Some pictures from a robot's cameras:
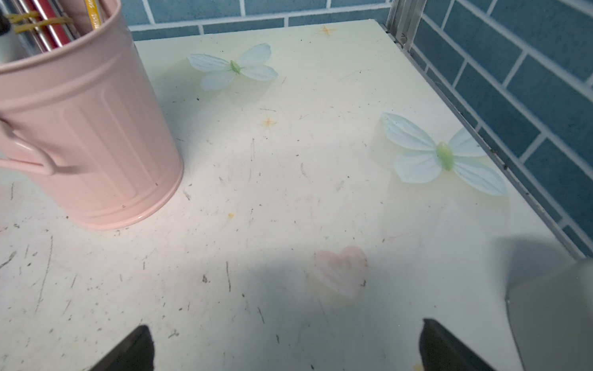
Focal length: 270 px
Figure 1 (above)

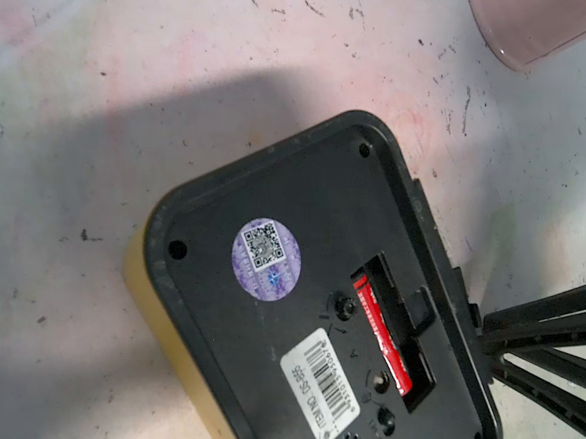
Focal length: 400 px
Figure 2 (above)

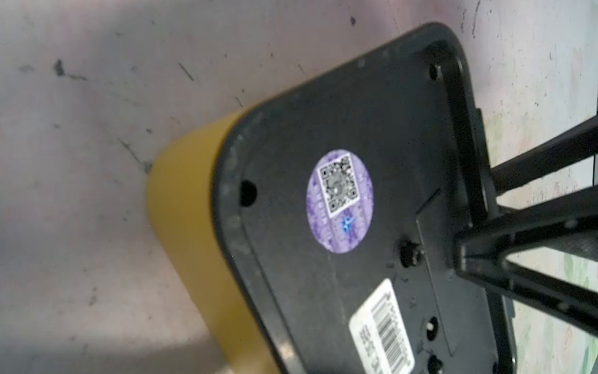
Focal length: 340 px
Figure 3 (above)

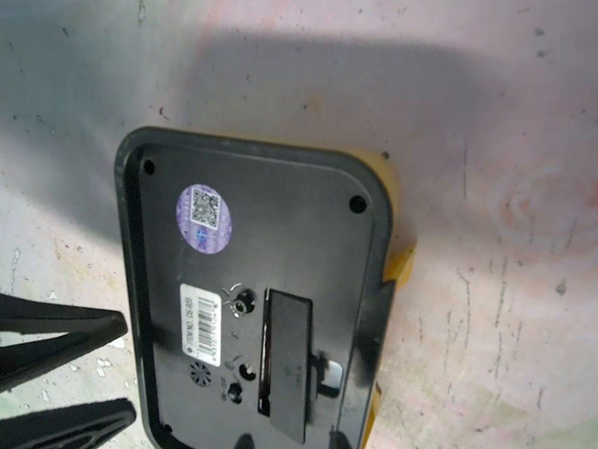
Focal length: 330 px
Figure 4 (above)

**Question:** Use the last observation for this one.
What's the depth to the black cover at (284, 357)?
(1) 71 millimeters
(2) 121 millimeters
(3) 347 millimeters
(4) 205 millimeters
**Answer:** (2) 121 millimeters

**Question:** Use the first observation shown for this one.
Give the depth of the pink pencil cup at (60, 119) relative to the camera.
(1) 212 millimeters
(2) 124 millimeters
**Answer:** (2) 124 millimeters

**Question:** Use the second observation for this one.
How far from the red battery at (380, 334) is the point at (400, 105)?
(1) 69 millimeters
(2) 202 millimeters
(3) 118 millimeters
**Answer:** (3) 118 millimeters

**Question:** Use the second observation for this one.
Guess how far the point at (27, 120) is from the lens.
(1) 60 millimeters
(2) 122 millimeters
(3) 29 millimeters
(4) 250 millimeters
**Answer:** (2) 122 millimeters

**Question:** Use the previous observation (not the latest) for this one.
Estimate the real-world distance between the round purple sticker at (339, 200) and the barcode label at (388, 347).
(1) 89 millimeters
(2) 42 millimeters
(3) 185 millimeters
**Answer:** (2) 42 millimeters

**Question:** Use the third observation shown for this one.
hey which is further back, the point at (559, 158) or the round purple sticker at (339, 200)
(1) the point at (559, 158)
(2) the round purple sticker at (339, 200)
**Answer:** (1) the point at (559, 158)

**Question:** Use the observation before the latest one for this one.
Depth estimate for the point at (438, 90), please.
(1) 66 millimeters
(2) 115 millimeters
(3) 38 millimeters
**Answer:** (2) 115 millimeters

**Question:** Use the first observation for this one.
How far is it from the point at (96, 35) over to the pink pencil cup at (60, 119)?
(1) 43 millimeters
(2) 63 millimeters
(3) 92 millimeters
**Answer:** (1) 43 millimeters

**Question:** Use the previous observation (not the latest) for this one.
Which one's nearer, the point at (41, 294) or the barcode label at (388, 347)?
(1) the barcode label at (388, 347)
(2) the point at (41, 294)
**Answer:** (2) the point at (41, 294)

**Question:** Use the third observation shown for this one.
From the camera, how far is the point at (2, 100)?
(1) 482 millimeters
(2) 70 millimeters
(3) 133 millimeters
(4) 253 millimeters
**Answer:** (2) 70 millimeters

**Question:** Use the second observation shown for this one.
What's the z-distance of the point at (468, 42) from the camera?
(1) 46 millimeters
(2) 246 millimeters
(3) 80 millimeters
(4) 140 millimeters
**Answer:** (2) 246 millimeters

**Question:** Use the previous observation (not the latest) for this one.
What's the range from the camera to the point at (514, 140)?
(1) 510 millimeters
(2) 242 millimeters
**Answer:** (2) 242 millimeters

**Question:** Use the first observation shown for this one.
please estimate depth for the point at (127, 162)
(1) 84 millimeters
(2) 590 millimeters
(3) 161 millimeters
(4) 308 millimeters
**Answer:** (3) 161 millimeters

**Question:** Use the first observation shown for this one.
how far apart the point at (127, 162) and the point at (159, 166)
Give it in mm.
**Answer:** 24 millimeters.

